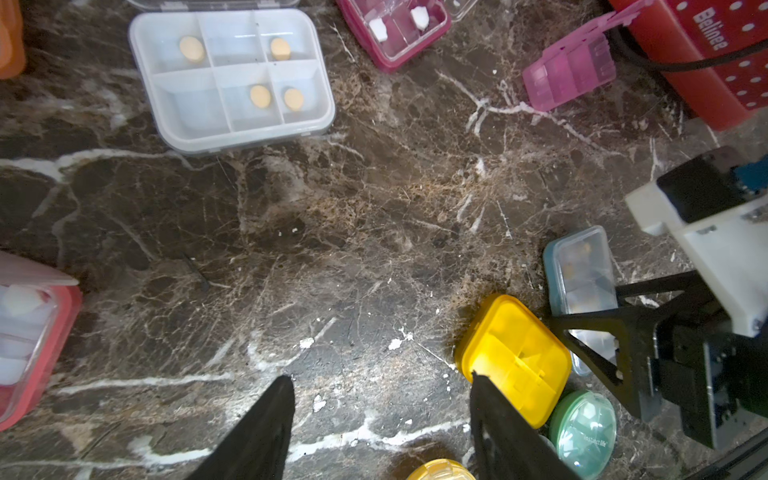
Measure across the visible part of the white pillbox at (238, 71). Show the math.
Real size ≈ 9.5 cm
Endpoints: (144, 88), (322, 56)
Apparent size = √((322 - 144)² + (88 - 56)²) = 181 px
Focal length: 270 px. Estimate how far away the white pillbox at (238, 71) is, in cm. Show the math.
Depth = focal length × real size / apparent size = 270 × 9.5 / 181 = 14.2 cm
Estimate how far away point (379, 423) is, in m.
0.195
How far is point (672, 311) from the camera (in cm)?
16.2
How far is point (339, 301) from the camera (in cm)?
18.4
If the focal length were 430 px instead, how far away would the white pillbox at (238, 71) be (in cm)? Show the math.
Depth = focal length × real size / apparent size = 430 × 9.5 / 181 = 22.6 cm
